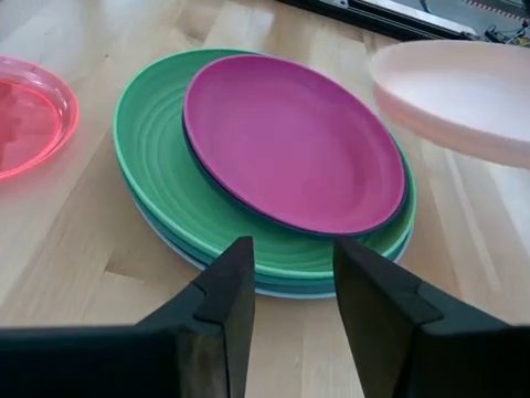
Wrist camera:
Moving forward 0.47 meters along where it's aimed, does the hand stay short of the magenta plate at pixel <288, 144>? no
